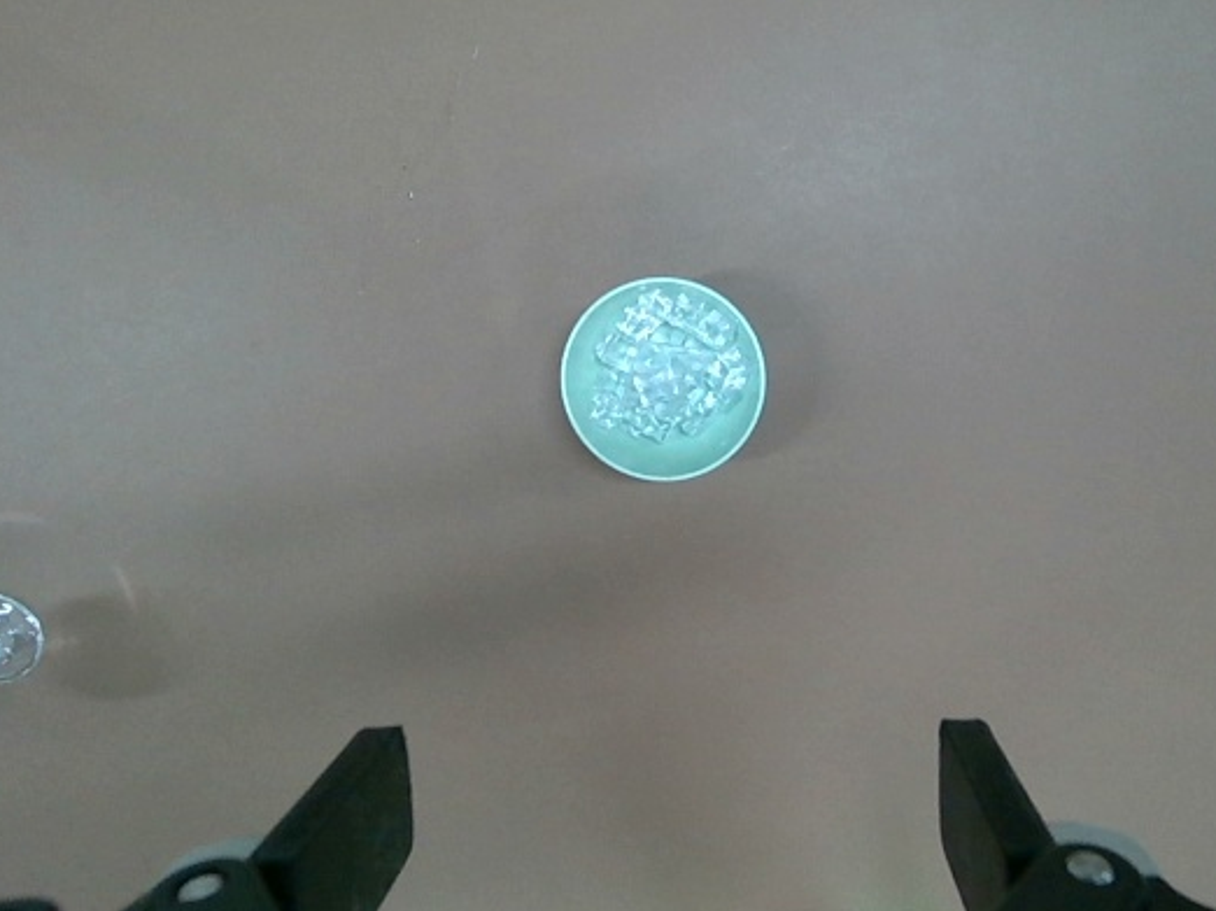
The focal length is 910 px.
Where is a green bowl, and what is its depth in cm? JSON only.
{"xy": [674, 460], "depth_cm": 61.3}
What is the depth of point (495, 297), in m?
0.635
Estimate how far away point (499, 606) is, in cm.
66.7
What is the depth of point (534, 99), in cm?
61.4
